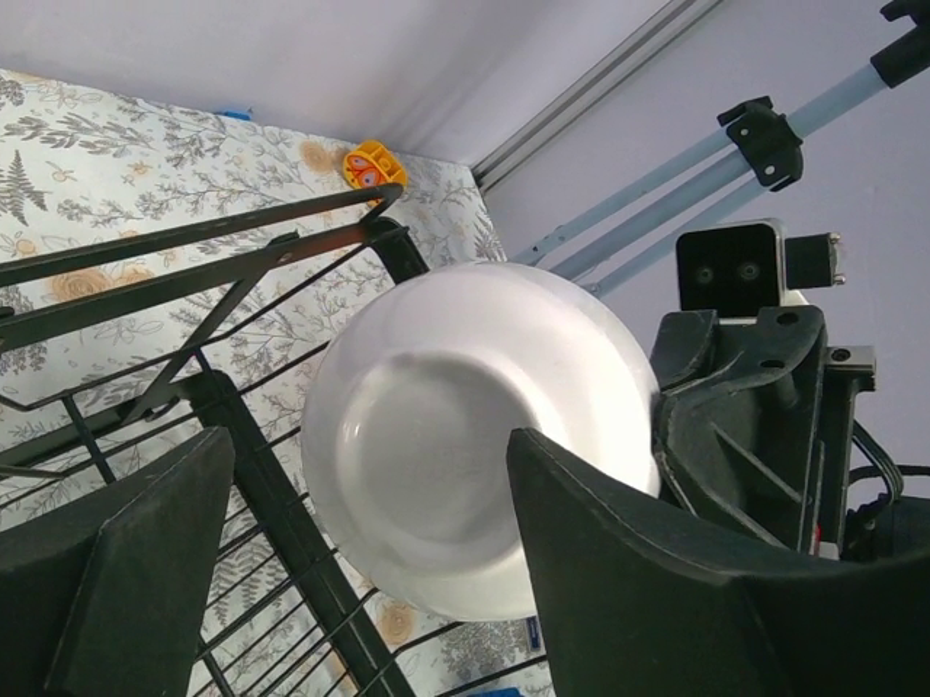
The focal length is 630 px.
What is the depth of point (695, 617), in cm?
6.4
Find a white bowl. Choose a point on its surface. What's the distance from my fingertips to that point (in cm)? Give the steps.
Where the fingertips would meet: pixel (372, 434), depth: about 14.9 cm
White bowl: pixel (484, 352), depth: about 16.2 cm
Ahead = object depth - fingertip depth = 16.2 - 14.9 = 1.3 cm
Right of the fingertips: about 2.9 cm
Down from the fingertips: about -2.0 cm
Total distance = sqrt(ahead^2 + right^2 + down^2) = sqrt(1.3^2 + 2.9^2 + (-2.0)^2) = 3.8 cm
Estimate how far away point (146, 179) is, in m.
0.488
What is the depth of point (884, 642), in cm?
4.5
